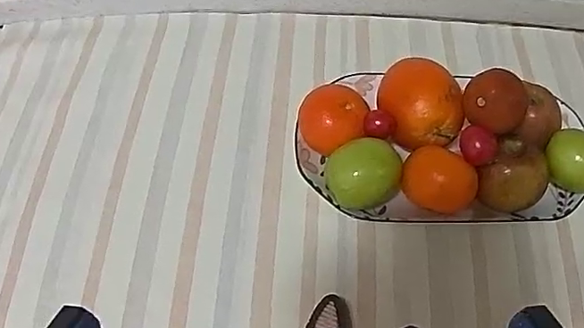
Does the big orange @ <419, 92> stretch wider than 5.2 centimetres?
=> yep
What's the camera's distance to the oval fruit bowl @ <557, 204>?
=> 0.442 metres
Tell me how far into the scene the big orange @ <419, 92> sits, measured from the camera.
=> 0.436 metres
